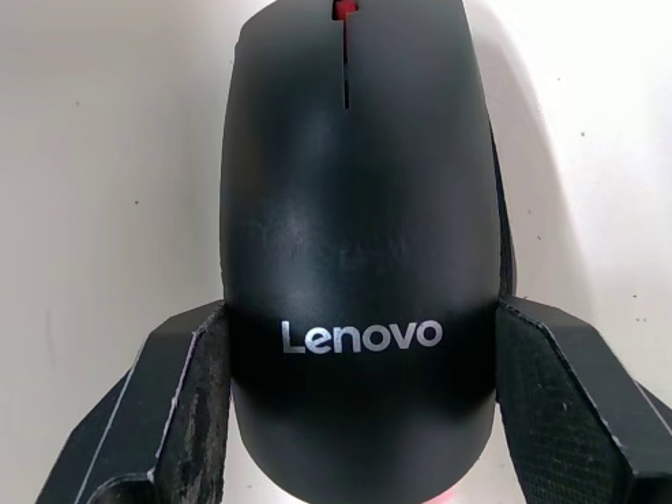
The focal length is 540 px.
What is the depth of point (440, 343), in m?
0.086
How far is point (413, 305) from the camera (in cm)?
8.6
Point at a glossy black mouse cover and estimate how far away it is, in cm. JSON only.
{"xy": [361, 209], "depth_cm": 8.8}
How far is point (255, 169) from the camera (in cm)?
9.9
